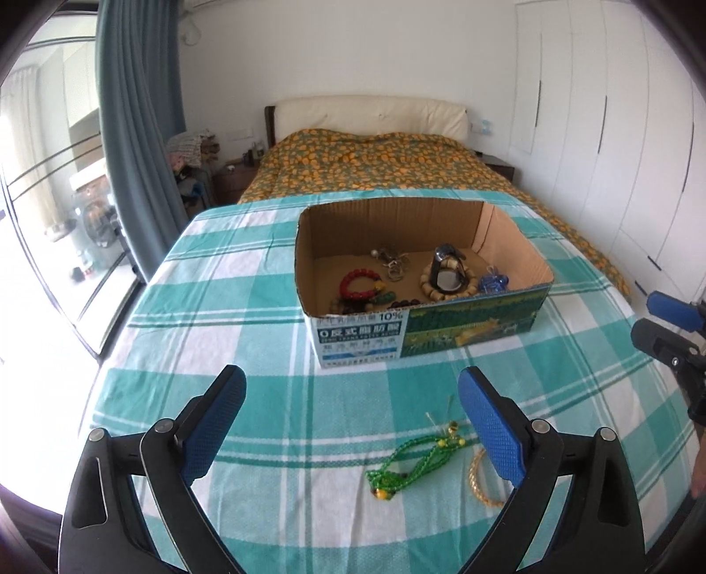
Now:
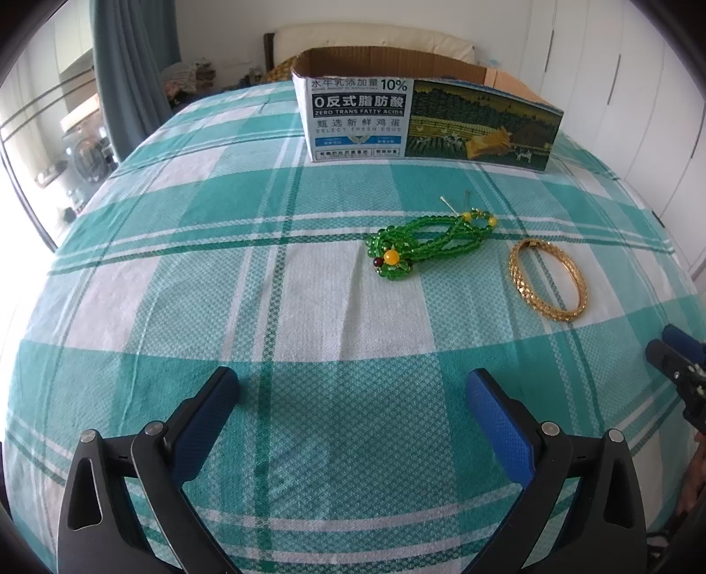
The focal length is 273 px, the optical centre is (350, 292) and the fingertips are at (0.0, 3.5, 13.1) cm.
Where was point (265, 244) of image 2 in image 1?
[295, 467]
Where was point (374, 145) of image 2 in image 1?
[373, 355]
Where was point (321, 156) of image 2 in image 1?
[327, 365]
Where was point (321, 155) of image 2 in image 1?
[328, 364]
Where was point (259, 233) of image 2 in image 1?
[288, 456]
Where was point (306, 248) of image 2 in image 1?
[325, 472]
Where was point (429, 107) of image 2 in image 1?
[422, 324]
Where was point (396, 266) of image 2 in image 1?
[385, 498]
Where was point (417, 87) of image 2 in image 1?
[412, 314]
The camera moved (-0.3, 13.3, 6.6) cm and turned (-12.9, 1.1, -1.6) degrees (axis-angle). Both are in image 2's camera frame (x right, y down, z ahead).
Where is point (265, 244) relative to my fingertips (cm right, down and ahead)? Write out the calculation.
In image 1: (295, 467)
Lens distortion: too large to triangulate
Estimated depth ≈ 16.2 cm
Right of the camera ≈ -5.2 cm
Down from the camera ≈ -3.0 cm
From the fingertips = (right, down, depth) - fingertips = (-5.2, -3.0, 16.2) - (0.0, 3.5, 13.1) = (-5.2, -6.5, 3.1) cm
Is that point where the fingertips would close? no
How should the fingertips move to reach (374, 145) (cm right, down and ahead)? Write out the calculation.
In image 1: (373, 355)
Lens distortion: too large to triangulate
Estimated depth ≈ 21.7 cm
Right of the camera ≈ 2.1 cm
Down from the camera ≈ -13.0 cm
From the fingertips = (right, down, depth) - fingertips = (2.1, -13.0, 21.7) - (0.0, 3.5, 13.1) = (2.1, -16.5, 8.6) cm
Is that point where the fingertips would close? no
